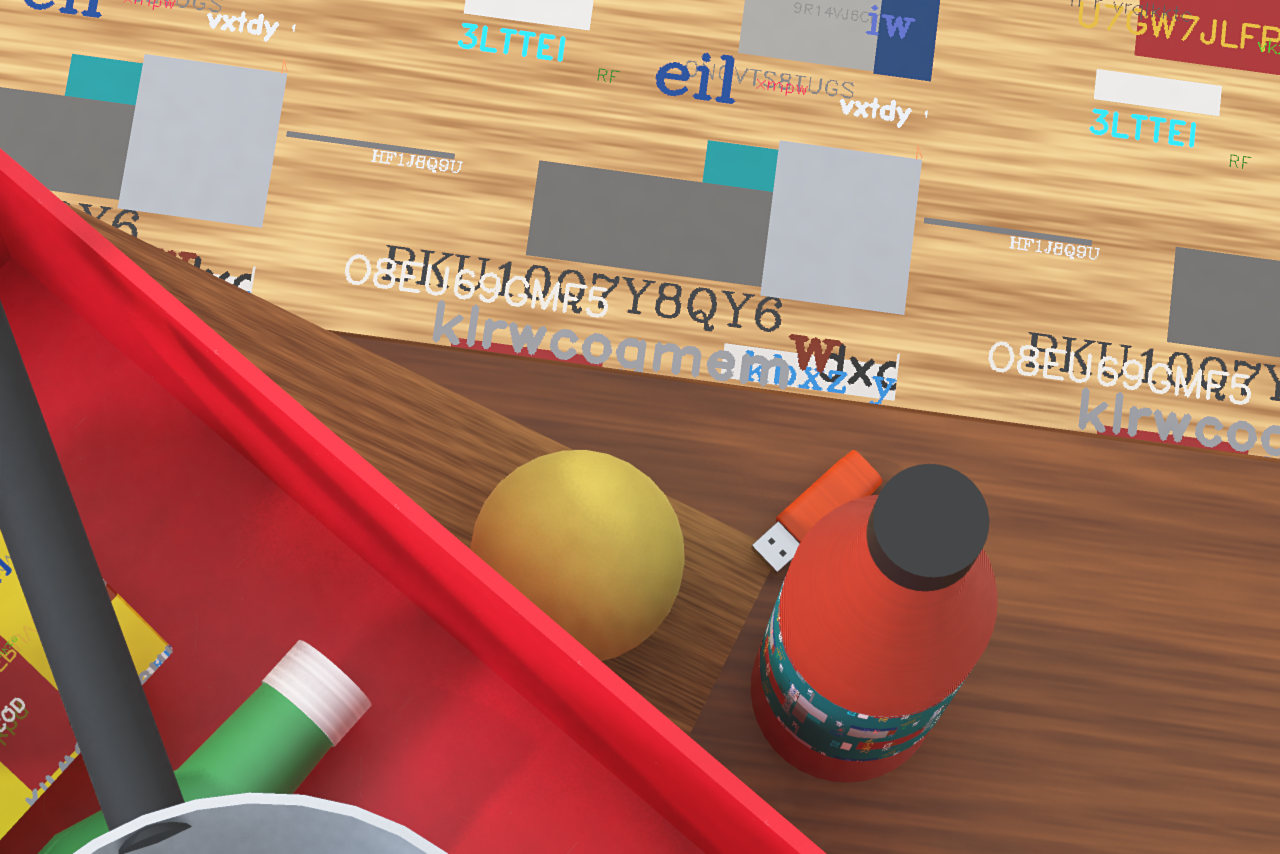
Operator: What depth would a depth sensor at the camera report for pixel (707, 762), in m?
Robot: 1.023
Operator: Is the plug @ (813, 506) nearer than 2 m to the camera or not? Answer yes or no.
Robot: Yes
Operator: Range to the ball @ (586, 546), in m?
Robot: 1.092
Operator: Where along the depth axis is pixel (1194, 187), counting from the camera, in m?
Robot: 1.857
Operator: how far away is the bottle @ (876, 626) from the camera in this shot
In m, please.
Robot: 0.982
